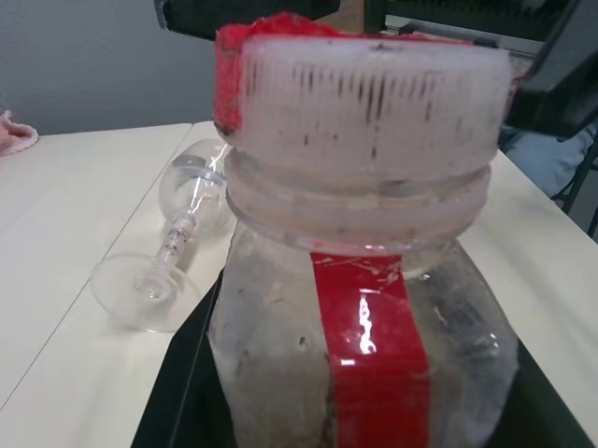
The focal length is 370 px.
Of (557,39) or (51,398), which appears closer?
(557,39)

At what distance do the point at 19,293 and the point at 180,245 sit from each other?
0.136 m

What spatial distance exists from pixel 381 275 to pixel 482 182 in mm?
23

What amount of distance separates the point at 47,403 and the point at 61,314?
2.91 inches

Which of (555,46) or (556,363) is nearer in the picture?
(555,46)

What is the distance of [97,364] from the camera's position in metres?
0.229

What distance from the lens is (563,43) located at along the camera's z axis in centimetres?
7.0

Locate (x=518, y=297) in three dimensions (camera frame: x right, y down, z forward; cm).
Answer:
(14.5, 4.7, 24.2)

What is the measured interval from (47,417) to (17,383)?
39 mm

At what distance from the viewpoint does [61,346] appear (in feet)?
0.797

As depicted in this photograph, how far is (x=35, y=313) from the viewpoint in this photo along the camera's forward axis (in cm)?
27.1

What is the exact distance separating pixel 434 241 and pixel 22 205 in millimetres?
489

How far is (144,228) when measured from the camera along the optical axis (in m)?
0.348

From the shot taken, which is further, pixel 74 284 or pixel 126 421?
pixel 74 284

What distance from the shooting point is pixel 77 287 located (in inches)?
11.34

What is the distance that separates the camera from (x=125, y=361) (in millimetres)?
229

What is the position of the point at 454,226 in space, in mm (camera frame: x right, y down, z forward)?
(25, 0, 60)

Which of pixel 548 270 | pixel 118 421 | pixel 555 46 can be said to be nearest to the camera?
pixel 555 46

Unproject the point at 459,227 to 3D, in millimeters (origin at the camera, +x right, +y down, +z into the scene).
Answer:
(27, 0, 61)

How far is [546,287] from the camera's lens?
0.806 ft

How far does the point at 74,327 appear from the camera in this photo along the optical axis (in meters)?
0.256

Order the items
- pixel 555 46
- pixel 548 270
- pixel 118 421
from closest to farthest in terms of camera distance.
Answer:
pixel 555 46 < pixel 118 421 < pixel 548 270
